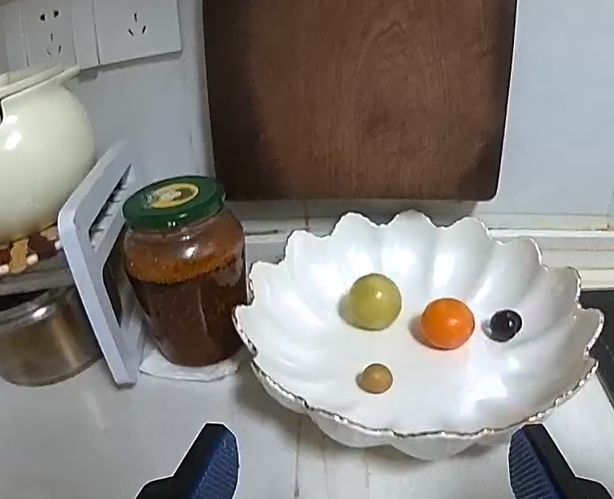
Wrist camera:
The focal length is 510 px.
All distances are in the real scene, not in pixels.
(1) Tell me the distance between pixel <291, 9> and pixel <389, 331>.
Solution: 0.293 metres.
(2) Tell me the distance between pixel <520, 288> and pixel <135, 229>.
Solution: 0.339 metres.
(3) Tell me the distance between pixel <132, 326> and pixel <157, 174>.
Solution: 0.166 metres.
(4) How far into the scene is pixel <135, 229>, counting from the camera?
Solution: 0.368 metres.
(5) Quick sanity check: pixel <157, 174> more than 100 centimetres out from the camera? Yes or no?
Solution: No.
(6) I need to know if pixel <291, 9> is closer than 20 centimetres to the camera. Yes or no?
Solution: No.
